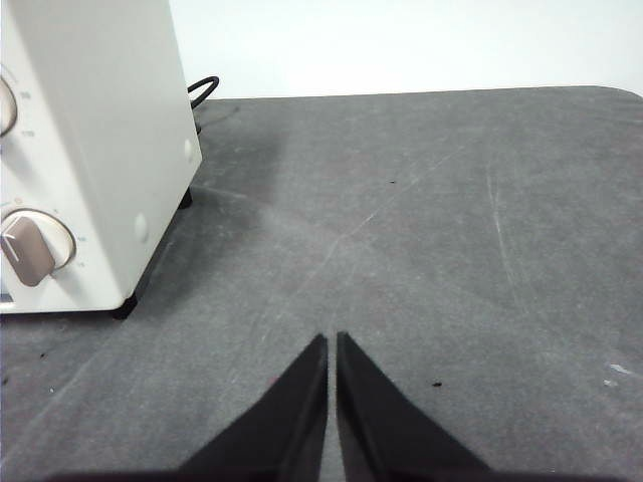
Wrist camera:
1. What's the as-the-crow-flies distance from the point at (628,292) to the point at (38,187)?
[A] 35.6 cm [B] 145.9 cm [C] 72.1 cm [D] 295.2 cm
[A]
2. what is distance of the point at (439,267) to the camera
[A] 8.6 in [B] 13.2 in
[B]
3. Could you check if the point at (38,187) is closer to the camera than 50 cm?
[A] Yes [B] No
[A]
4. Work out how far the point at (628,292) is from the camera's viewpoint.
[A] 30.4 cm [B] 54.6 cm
[A]
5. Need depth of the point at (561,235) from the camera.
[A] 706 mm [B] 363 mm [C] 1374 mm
[B]
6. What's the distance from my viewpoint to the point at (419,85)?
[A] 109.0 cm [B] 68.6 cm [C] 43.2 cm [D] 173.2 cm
[B]
